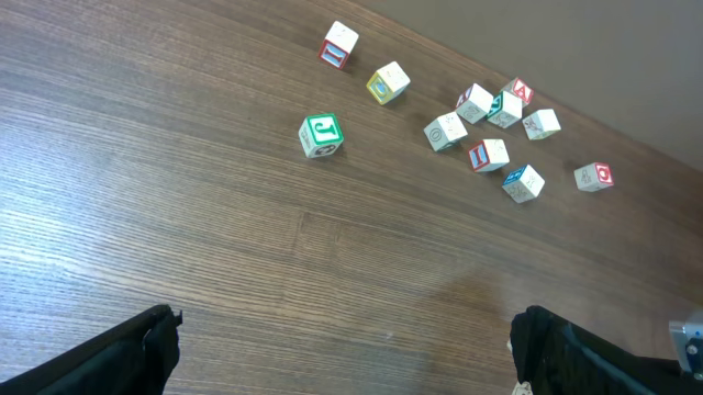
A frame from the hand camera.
**Point <269, 226> vs point <146, 357>: is the first one nearer the camera? True or false?**
false

**what is distance of point <248, 171> to the camera**
322 mm

**Depth ordering question: point <468, 205> in front of point <78, 194> relative to the camera? True or false?**
false

**i need the depth for point <67, 154>**
273 mm

**Distance of point <502, 334> from the lens?**
370 mm

**Please estimate how far point <78, 194> lies from point <468, 205>.**
367 mm

**Between point <269, 226> and point <502, 334>, how far is it?**
264 mm

**Please determine how far apart point <248, 171> and point <67, 154> are.**
137 mm

